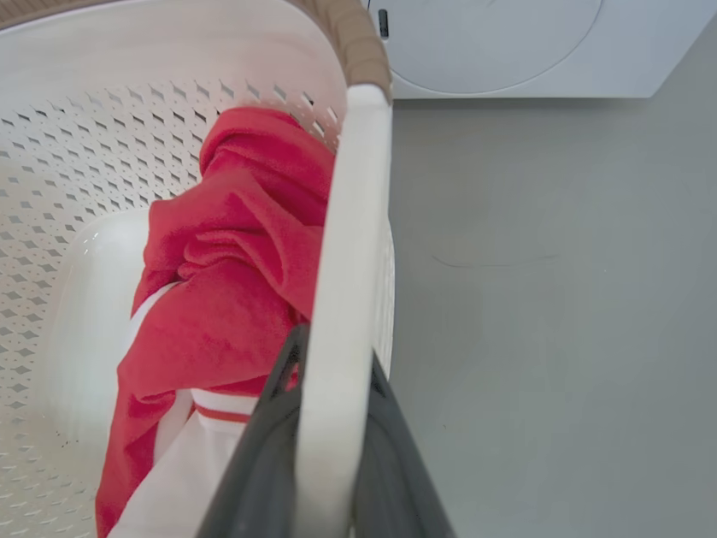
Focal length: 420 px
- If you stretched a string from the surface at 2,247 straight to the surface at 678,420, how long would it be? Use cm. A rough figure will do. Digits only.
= 40
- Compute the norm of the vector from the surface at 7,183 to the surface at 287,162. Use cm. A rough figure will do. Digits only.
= 17
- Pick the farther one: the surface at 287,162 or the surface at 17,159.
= surface at 17,159
